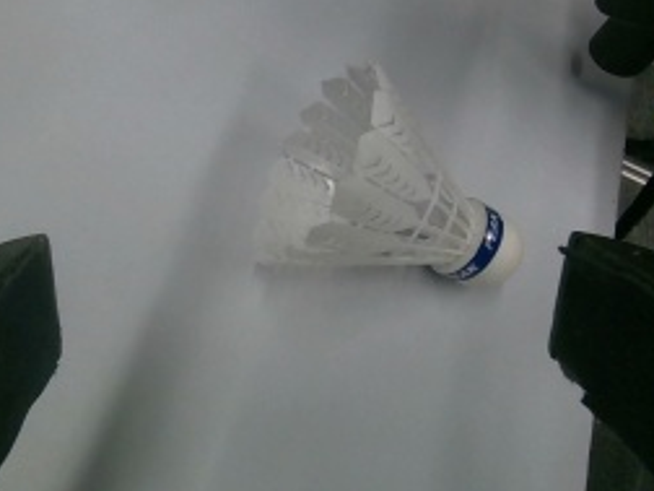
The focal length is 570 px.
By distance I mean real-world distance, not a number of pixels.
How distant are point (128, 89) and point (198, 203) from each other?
50 millimetres

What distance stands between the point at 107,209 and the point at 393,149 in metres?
0.09

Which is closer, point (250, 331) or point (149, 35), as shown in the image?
point (250, 331)

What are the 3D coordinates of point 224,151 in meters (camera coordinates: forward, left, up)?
(0.189, 0.035, 0.032)

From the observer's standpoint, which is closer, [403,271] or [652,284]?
[652,284]

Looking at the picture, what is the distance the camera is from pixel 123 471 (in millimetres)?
141

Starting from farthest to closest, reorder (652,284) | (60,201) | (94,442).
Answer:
(60,201) → (94,442) → (652,284)

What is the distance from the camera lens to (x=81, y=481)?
5.38 inches

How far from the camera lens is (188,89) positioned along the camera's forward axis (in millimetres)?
194

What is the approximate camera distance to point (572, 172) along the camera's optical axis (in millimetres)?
235

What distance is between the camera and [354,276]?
18.5 cm

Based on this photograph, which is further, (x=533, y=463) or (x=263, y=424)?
(x=533, y=463)

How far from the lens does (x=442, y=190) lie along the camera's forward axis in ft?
0.53

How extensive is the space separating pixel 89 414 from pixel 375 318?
8.9 cm

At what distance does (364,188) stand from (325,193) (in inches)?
2.15

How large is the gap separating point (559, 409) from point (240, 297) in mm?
107

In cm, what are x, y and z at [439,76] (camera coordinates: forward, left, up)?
(23.4, -4.5, 6.9)

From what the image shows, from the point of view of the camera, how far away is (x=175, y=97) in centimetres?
19.1

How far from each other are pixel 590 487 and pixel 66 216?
18.0 centimetres

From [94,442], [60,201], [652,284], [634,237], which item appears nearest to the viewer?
[652,284]

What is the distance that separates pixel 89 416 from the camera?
0.468 feet

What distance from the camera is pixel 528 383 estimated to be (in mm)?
191

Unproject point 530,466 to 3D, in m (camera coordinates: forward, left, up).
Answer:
(0.180, -0.060, -0.066)
